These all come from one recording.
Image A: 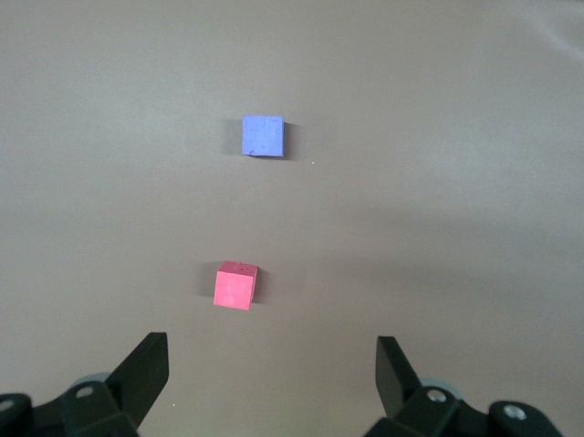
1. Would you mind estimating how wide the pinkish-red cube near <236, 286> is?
6.6 centimeters wide.
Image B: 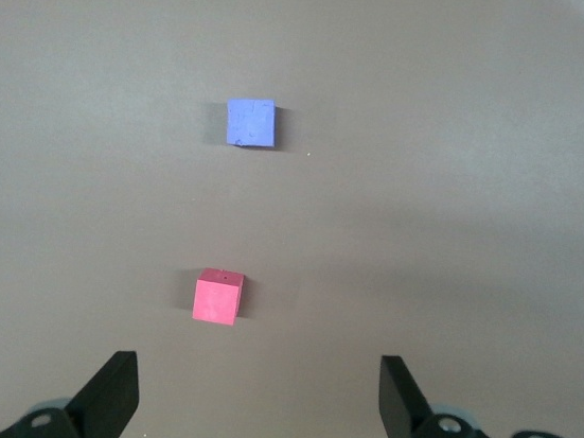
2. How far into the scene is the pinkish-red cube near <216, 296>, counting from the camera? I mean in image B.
Looks like 57.9 centimeters.
